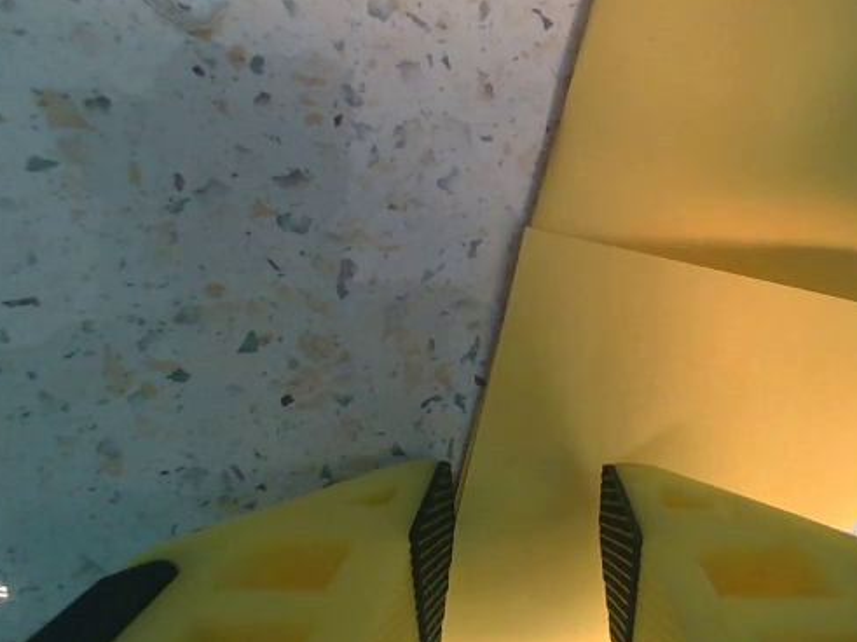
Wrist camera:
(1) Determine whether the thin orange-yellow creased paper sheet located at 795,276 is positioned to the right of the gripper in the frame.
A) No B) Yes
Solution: B) Yes
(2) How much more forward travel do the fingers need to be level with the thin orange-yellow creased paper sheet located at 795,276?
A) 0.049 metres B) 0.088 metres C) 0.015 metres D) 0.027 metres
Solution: D) 0.027 metres
